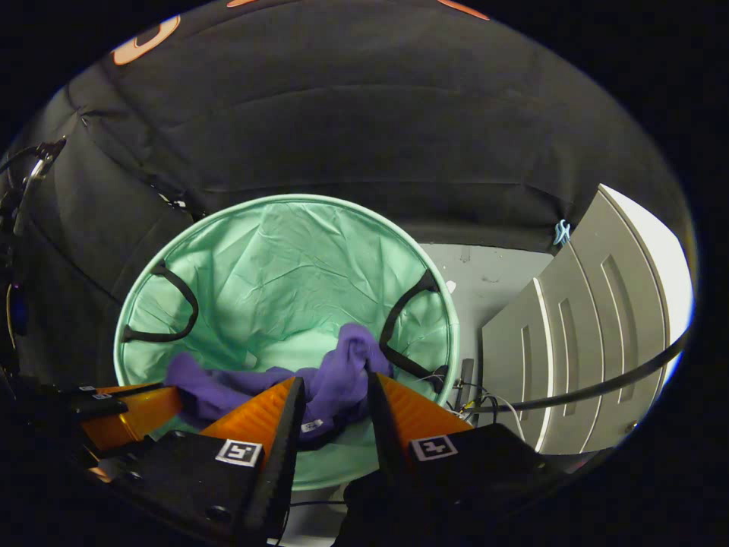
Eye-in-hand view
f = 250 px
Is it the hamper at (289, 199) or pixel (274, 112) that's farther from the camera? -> pixel (274, 112)
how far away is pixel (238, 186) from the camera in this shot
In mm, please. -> 729 millimetres
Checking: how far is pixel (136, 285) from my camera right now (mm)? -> 202 millimetres
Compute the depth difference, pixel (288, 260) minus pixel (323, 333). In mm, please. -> -170 millimetres
